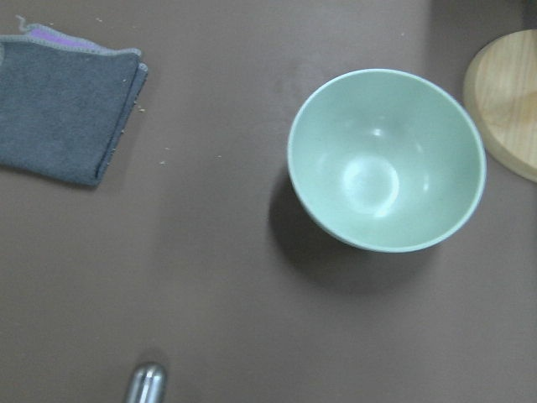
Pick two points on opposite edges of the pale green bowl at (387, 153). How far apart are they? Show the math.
Physical size ~ 13.1 cm
Edge pixels: (288, 160), (485, 160)
Size in the image = 485 - 288 = 197 px
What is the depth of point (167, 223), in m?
0.29
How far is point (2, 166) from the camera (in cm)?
29.8
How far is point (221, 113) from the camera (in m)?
0.32
